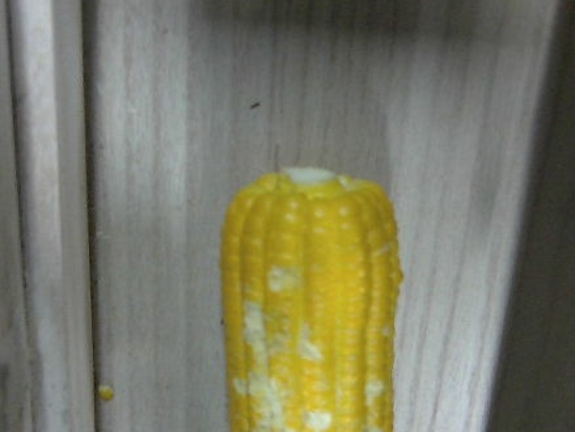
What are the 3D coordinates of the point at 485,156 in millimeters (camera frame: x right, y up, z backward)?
(65, 20, -200)

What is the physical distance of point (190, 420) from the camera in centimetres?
20.8

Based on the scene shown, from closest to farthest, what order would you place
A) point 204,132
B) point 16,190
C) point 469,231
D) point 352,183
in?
point 16,190
point 352,183
point 204,132
point 469,231

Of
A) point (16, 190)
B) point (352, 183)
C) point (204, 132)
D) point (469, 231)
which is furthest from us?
point (469, 231)

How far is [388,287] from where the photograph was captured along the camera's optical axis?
0.540 feet

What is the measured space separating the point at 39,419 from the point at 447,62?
0.16 m

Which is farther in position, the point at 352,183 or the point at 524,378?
the point at 524,378

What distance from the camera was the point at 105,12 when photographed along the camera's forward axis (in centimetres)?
17.2

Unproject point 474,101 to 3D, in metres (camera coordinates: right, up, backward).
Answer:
(0.060, 0.037, -0.195)

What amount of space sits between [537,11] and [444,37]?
31 mm

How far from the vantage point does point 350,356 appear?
0.16 metres

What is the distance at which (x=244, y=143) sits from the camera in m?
0.19

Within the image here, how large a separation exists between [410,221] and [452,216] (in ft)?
0.05

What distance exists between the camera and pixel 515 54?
0.634 feet

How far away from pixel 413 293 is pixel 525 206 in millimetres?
49

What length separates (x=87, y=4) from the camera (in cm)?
17.1

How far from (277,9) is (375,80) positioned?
0.04 meters

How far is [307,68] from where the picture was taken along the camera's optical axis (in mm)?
185

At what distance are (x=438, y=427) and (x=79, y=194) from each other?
0.500ft

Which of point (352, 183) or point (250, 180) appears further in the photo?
point (250, 180)

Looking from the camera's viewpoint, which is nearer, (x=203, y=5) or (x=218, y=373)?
(x=203, y=5)

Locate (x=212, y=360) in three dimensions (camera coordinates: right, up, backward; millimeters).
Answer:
(-25, -49, -203)

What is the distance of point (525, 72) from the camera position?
19.5cm
